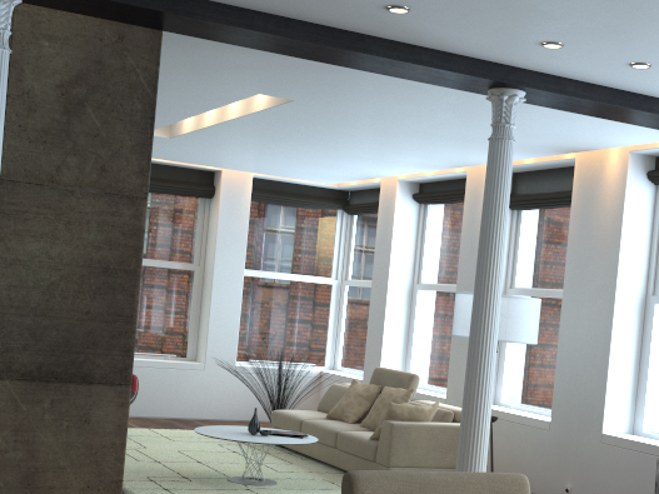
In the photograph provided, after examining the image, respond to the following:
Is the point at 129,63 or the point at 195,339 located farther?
the point at 195,339

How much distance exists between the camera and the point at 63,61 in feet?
19.0

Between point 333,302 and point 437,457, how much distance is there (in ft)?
16.9

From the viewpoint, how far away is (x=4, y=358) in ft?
18.5

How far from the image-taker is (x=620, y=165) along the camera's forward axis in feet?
30.2

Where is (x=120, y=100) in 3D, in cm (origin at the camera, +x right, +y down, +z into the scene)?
(-110, -77, 592)

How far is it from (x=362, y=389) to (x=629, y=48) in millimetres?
5746

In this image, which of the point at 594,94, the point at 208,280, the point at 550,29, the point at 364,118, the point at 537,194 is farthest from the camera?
the point at 208,280

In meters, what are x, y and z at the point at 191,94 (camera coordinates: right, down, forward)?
(-1.03, -1.13, 8.40)

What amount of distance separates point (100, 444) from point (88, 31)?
2.16 m

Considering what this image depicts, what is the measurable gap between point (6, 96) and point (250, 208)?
8266 millimetres

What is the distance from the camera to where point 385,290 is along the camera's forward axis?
41.4ft

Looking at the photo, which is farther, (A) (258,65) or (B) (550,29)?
(A) (258,65)

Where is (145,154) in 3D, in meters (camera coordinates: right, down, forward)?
(-0.98, -0.49, 5.97)

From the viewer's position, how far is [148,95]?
598cm

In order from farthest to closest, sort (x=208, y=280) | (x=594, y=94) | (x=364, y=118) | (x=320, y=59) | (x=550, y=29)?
(x=208, y=280)
(x=364, y=118)
(x=594, y=94)
(x=320, y=59)
(x=550, y=29)

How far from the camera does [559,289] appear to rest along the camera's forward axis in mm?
10333

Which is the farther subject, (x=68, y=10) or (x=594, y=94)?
(x=594, y=94)

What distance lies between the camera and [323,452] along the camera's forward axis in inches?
406

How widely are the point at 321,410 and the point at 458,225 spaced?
2.49 meters

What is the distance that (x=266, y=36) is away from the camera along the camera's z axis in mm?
5895

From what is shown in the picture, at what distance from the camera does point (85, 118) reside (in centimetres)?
584

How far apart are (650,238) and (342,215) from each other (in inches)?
228
